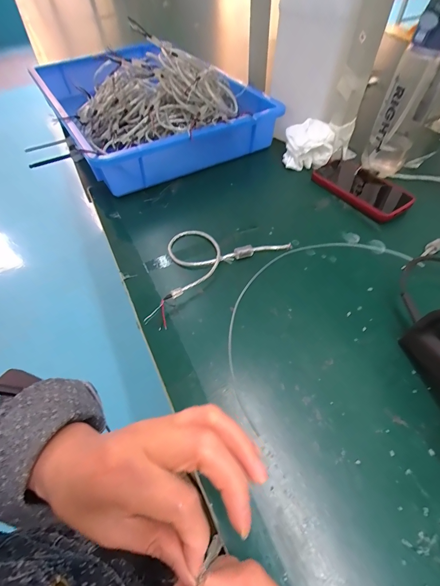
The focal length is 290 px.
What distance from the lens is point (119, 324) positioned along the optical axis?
7.265 feet

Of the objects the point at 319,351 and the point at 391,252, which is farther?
the point at 391,252

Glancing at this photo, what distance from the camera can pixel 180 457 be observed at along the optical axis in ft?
0.489

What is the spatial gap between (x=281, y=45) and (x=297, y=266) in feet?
1.386

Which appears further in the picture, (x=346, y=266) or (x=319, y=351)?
(x=346, y=266)

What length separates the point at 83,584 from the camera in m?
0.191

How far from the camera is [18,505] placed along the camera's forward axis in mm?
185

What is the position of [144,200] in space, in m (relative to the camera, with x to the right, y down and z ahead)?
(-0.130, -0.159, 0.494)

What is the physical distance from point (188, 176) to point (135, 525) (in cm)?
50.1

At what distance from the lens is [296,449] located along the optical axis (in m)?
0.286

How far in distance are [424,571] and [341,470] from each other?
86mm

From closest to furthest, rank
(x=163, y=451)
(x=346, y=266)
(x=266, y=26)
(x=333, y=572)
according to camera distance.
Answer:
(x=163, y=451), (x=333, y=572), (x=346, y=266), (x=266, y=26)

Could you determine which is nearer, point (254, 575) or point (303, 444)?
point (254, 575)

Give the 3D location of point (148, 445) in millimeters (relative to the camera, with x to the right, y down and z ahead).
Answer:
(-38, 82, 155)

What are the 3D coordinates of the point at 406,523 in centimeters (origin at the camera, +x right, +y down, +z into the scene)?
(16.3, 20.1, 25.2)

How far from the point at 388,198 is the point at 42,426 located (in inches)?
26.76

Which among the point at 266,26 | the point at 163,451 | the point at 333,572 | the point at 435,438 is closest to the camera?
the point at 163,451

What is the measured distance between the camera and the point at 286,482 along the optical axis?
0.886 feet

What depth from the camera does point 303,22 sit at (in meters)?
0.495

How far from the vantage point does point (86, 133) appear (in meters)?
0.585

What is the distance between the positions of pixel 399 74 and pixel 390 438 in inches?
20.16

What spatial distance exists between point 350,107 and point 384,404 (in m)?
0.471

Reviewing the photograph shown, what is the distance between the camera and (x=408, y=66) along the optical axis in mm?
431
